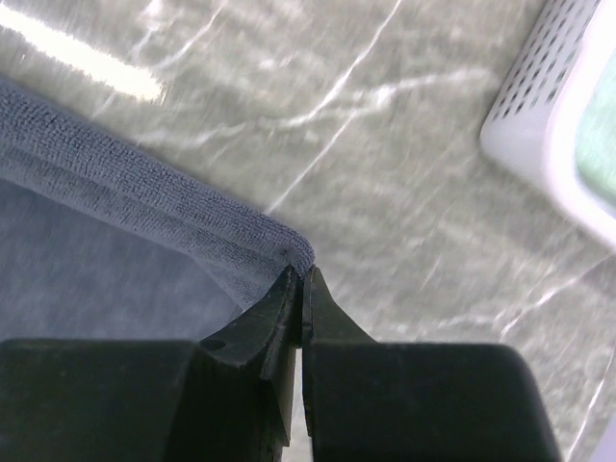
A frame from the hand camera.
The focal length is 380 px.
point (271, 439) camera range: 7.0 cm
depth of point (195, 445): 3.7 cm
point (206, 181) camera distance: 22.6 cm
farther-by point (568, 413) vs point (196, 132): 13.8 cm
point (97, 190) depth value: 18.1 cm
